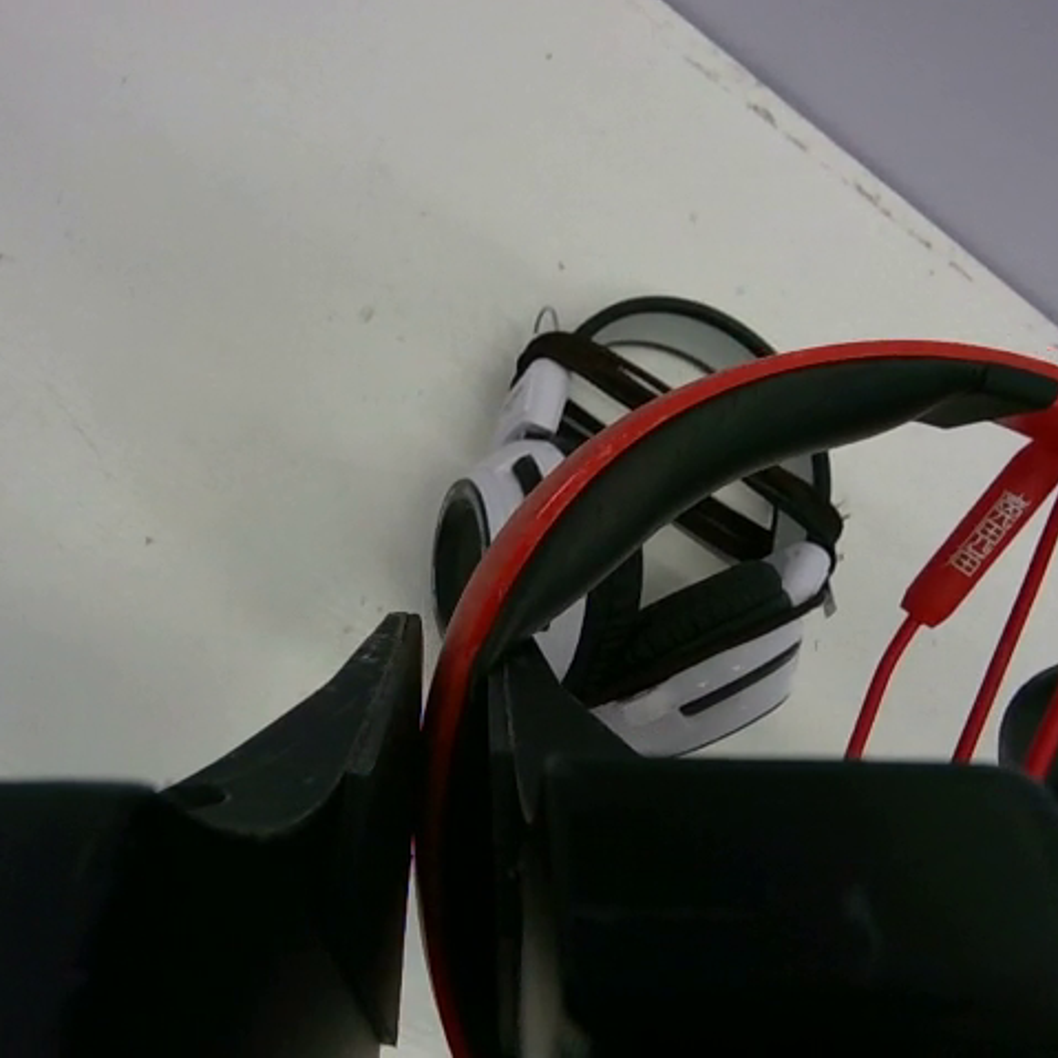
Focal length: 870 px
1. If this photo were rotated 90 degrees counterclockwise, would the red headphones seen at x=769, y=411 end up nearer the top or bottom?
Top
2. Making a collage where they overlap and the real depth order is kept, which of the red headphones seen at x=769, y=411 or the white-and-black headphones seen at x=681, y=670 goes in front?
The red headphones
